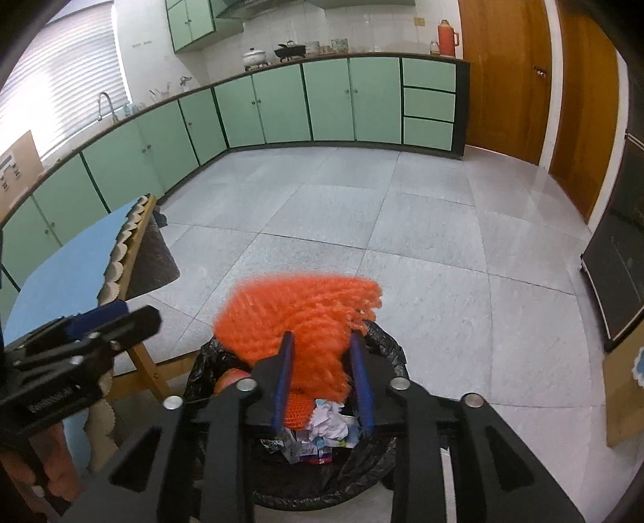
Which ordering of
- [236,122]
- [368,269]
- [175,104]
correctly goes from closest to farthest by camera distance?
[368,269], [175,104], [236,122]

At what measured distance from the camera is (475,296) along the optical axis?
2.390 ft

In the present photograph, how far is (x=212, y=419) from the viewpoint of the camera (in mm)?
65

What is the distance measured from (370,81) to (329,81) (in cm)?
30.2

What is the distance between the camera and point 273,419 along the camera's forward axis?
0.07 metres

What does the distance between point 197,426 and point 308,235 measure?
1.01 meters

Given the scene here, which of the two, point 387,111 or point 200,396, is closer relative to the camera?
point 200,396

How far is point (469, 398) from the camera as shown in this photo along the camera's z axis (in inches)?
2.66

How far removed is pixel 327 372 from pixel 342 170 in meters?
1.53

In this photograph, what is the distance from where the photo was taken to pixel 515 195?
3.756 feet

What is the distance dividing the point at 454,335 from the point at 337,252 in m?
0.52

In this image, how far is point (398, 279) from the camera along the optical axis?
82.2 centimetres

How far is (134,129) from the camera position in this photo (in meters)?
1.15

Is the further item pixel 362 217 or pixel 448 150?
pixel 448 150

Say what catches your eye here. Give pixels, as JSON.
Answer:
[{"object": "blurred orange foam net", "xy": [298, 318]}]

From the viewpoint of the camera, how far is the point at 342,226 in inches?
41.93

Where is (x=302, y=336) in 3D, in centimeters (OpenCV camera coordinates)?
(-1.1, 3.4, 13.1)

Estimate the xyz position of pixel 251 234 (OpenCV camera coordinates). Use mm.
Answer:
(-331, -184, 1114)
